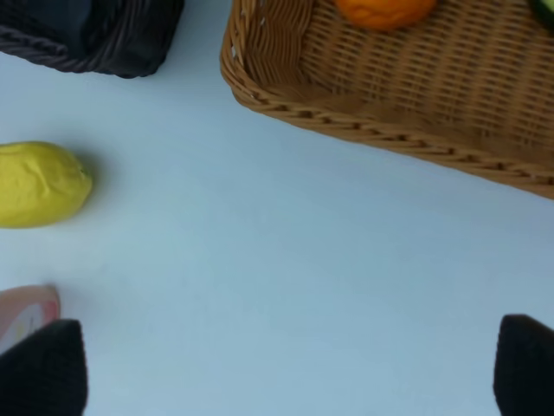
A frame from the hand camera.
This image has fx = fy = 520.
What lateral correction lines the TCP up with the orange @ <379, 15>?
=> 5.4 cm right
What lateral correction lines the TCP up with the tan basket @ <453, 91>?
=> 10.4 cm right
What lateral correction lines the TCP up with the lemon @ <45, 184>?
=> 15.3 cm left
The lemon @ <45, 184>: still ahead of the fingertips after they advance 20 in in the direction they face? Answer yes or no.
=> no
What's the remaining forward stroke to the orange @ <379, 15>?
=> ~21.9 cm
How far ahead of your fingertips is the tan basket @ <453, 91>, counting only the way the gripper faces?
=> ~22.6 cm
